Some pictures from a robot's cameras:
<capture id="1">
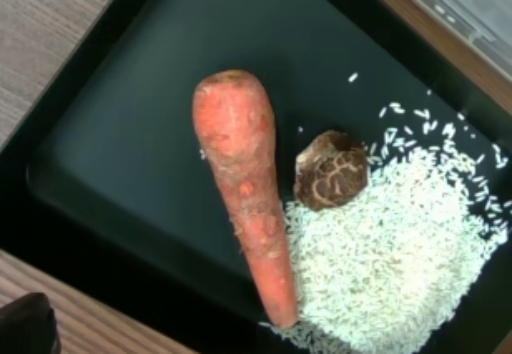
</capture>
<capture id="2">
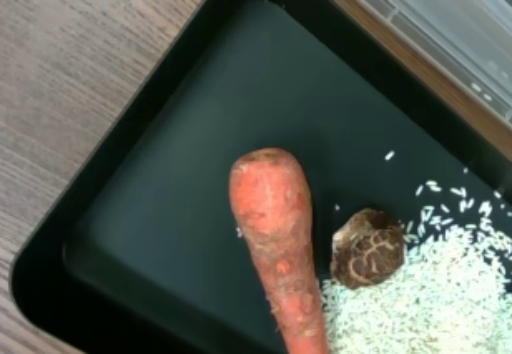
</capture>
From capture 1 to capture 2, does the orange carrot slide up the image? No
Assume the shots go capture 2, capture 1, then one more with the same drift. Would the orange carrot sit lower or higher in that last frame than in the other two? Higher
